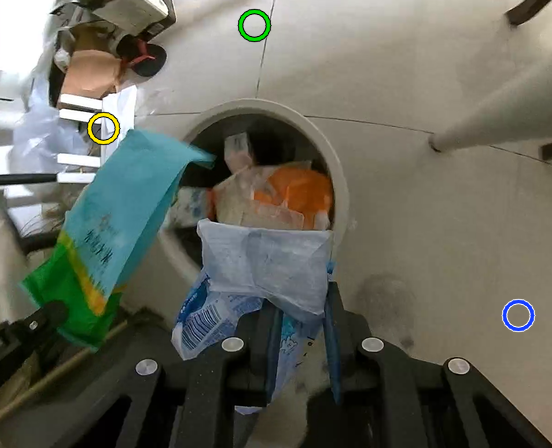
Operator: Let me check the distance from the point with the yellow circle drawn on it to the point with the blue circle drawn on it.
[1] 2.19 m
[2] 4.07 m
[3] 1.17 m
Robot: [3] 1.17 m
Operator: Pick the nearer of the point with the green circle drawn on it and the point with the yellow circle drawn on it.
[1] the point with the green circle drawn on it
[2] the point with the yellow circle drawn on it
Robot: [1] the point with the green circle drawn on it
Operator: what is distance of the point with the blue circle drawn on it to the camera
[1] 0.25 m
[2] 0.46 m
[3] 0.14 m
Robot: [2] 0.46 m
